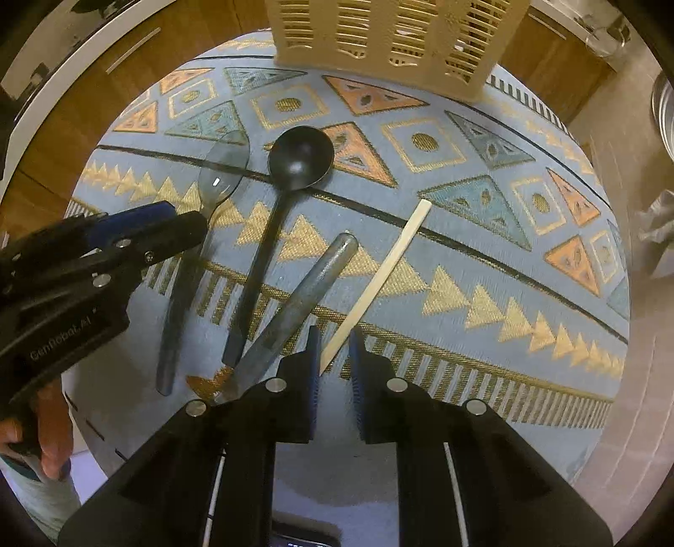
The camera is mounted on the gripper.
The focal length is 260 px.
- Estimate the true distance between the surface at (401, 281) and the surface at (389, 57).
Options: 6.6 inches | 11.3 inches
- 6.6 inches
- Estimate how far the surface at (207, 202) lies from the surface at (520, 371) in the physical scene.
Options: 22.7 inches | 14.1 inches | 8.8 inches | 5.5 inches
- 8.8 inches
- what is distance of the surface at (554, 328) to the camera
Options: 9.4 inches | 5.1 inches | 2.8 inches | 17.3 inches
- 5.1 inches
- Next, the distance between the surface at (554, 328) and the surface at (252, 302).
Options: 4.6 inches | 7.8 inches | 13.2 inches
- 7.8 inches
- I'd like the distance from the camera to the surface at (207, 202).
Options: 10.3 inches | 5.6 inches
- 5.6 inches
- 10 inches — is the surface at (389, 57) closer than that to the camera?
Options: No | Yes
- Yes
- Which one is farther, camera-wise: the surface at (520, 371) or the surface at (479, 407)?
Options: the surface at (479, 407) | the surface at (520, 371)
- the surface at (520, 371)
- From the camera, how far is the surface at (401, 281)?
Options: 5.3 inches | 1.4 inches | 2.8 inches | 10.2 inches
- 5.3 inches
